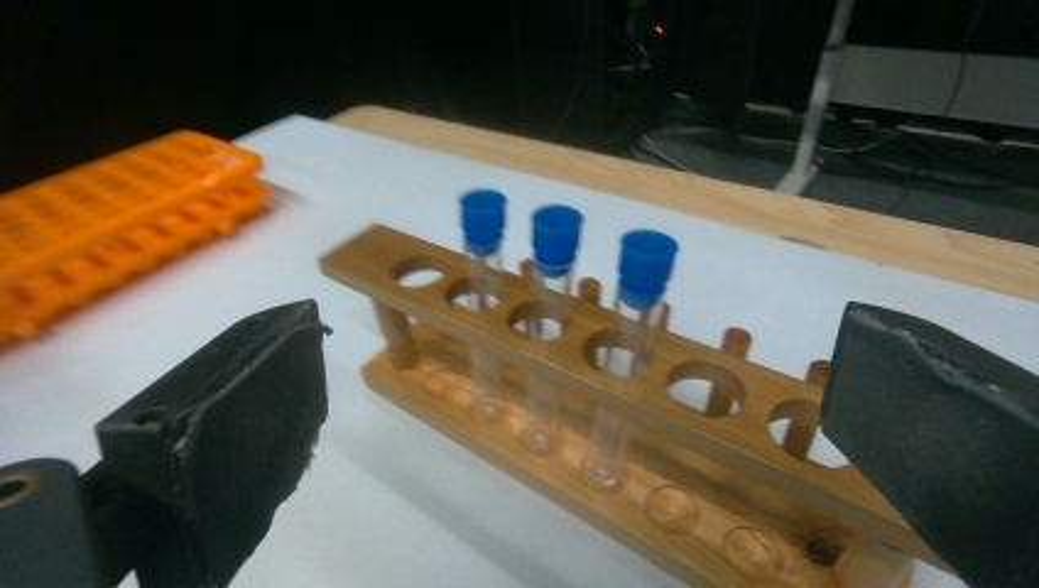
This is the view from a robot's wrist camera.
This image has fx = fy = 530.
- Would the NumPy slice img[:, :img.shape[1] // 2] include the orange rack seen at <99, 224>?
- Yes
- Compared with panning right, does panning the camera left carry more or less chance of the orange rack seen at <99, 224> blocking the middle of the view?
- More
